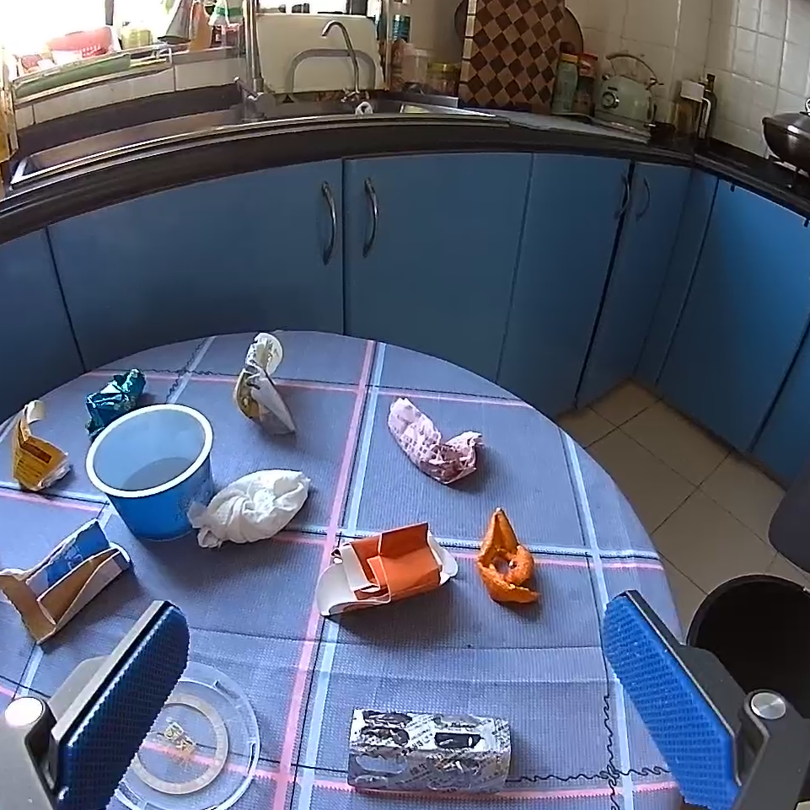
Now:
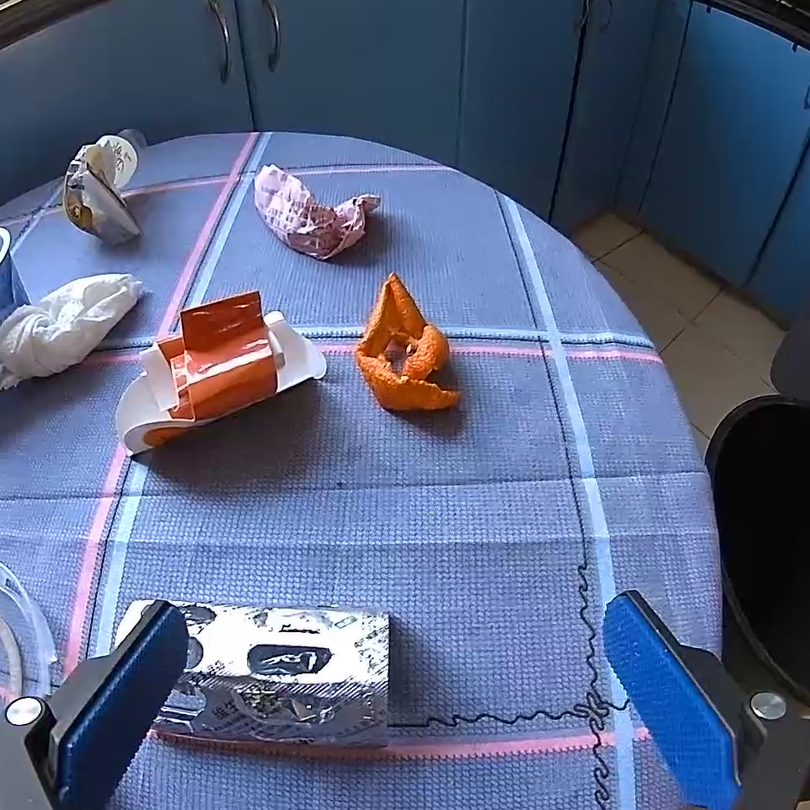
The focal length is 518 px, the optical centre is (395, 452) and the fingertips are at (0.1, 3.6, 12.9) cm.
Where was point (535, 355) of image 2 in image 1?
[583, 566]
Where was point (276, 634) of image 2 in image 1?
[449, 728]
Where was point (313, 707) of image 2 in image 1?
[470, 766]
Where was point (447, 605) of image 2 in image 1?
[532, 717]
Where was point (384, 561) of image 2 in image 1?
[496, 691]
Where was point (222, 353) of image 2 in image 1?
[404, 562]
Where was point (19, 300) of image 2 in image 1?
[210, 474]
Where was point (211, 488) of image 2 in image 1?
[386, 642]
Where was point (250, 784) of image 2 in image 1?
out of view
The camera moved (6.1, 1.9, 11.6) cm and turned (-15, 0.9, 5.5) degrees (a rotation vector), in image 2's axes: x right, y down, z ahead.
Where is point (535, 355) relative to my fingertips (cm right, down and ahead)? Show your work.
In image 1: (583, 566)
Lens distortion: too large to triangulate
Estimated depth ≈ 20.4 cm
Right of the camera ≈ 5.7 cm
Down from the camera ≈ -4.0 cm
From the fingertips = (right, down, depth) - fingertips = (5.7, -4.0, 20.4) - (0.1, 3.6, 12.9) = (5.6, -7.6, 7.5) cm
Is that point where the fingertips would close? no
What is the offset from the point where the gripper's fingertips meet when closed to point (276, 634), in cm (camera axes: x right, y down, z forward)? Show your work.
In image 1: (449, 728)
Lens distortion: too large to triangulate
Estimated depth ≈ 12.4 cm
Right of the camera ≈ -3.0 cm
Down from the camera ≈ 4.7 cm
From the fingertips = (right, down, depth) - fingertips = (-3.0, 4.7, 12.4) - (0.1, 3.6, 12.9) = (-3.1, 1.1, -0.5) cm
Is that point where the fingertips would close? maybe
